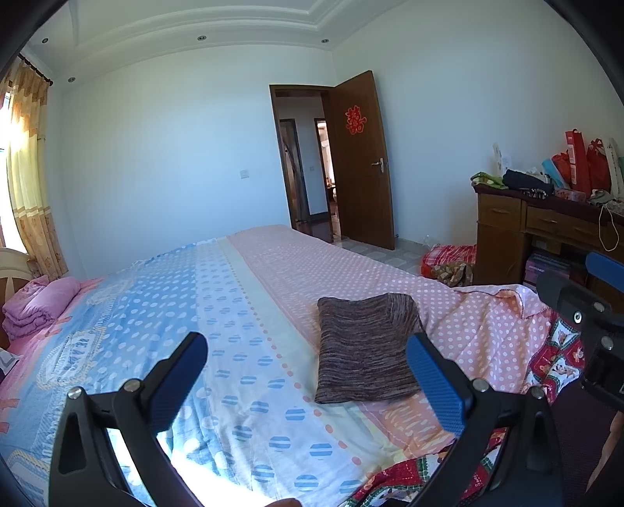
Prompt: Could you estimate how far the spot at pixel [310, 431] is from the camera? Measure in cm.
Response: 28.7cm

Prompt: Checking: how far is the spot at pixel [206, 194] from my camera right now? Measure in cm.
Response: 223.6cm

Prompt: More than 11cm between the camera and the spot at pixel [294, 458]?
Response: yes

